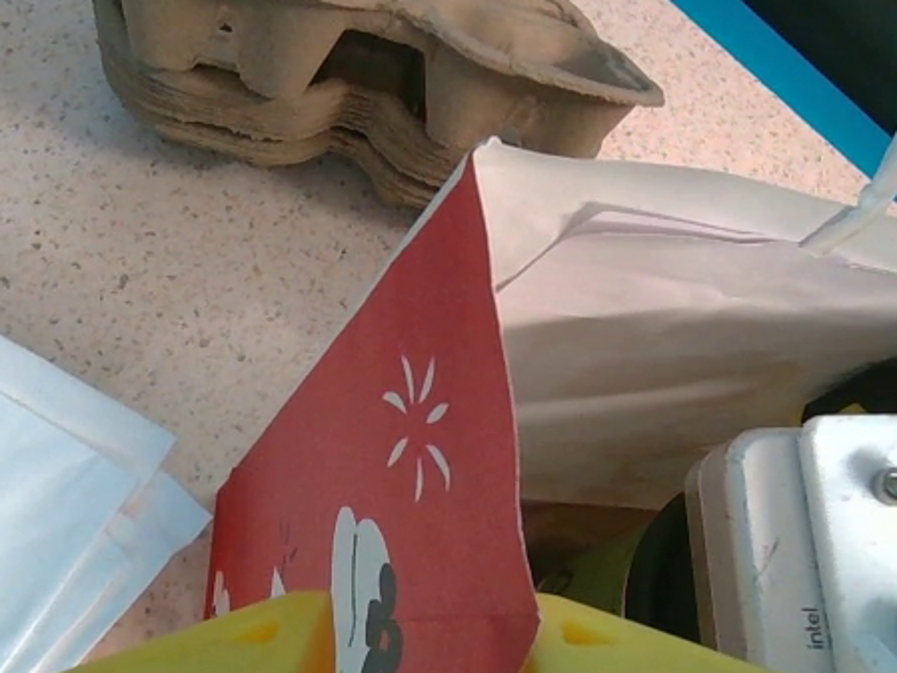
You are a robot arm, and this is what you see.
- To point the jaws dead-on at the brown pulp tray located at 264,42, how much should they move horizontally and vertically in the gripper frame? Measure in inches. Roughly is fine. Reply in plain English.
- Aligning the claw with the brown pulp tray located at 264,42 in the gripper's frame takes 2 in to the left and 2 in up.
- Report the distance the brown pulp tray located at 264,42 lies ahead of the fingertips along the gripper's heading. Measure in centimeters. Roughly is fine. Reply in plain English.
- Measured along the approach axis, the fingertips are short of the brown pulp tray located at 264,42 by 21 cm.
